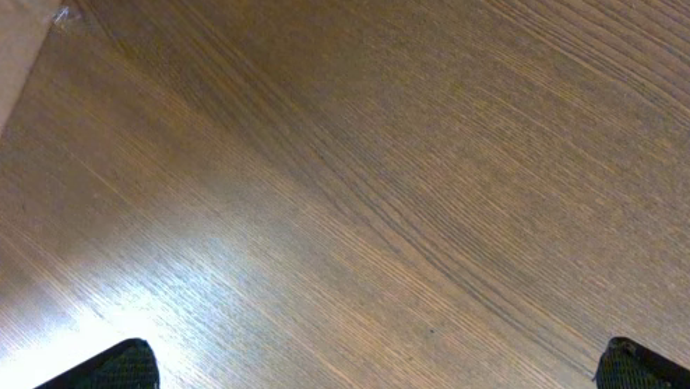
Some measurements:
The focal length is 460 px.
How far back from the lens is pixel <490, 347>?
(1) 22.8 inches
(2) 11.9 inches
Answer: 2
does pixel <147, 273> sit closer to the lens than pixel <443, 45> does
(1) No
(2) Yes
Answer: 1
Measure pixel <443, 45> to pixel <147, 273>, straight line.
(1) 3.4 inches
(2) 11.7 inches
(3) 6.3 inches
Answer: 2
Could you estimate how much farther pixel <155, 107> is from the camera than pixel <567, 174>?
(1) 14.2 inches
(2) 27.4 inches
(3) 7.4 inches
(4) 3.8 inches
Answer: 4
